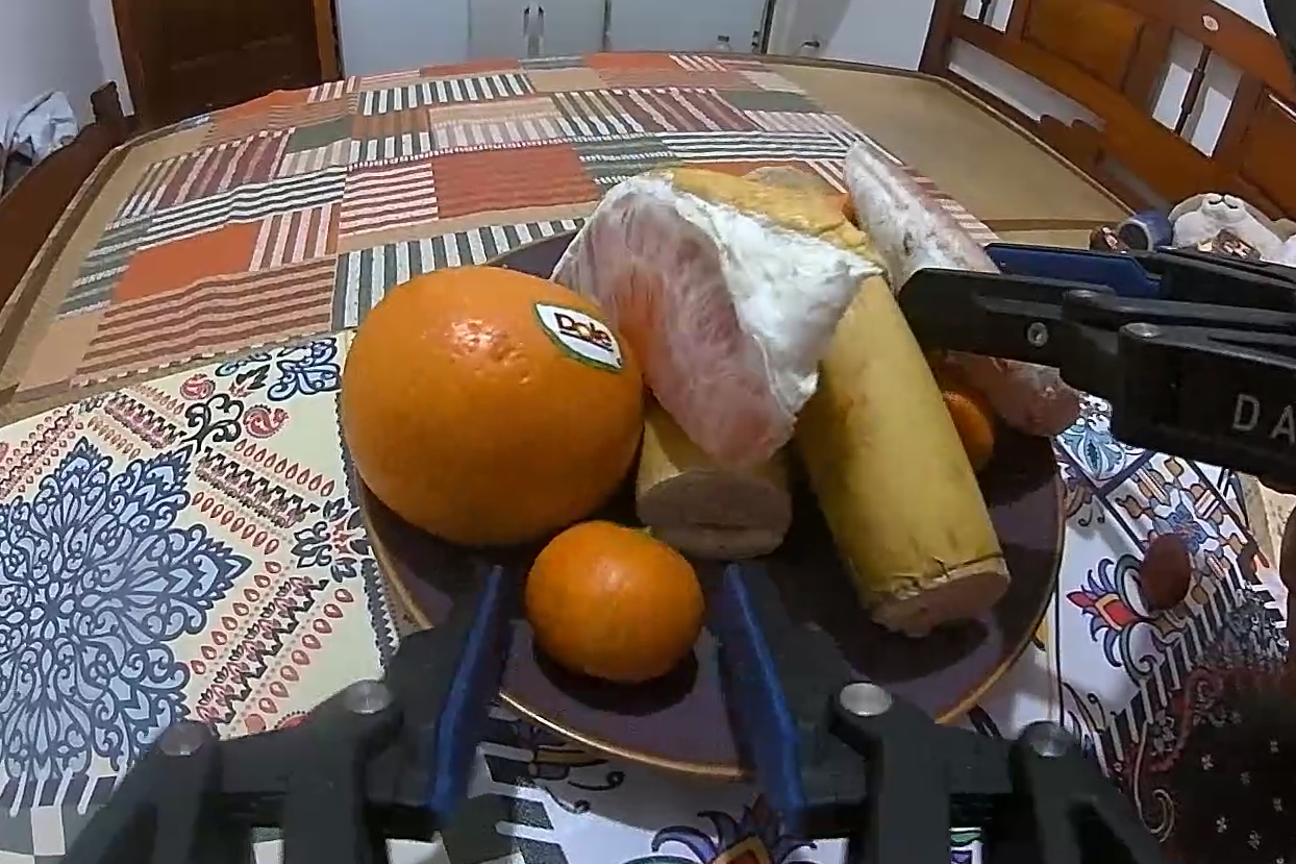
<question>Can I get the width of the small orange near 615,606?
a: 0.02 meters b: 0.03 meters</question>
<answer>b: 0.03 meters</answer>
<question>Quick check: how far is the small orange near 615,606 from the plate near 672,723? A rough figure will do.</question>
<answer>0.03 meters</answer>
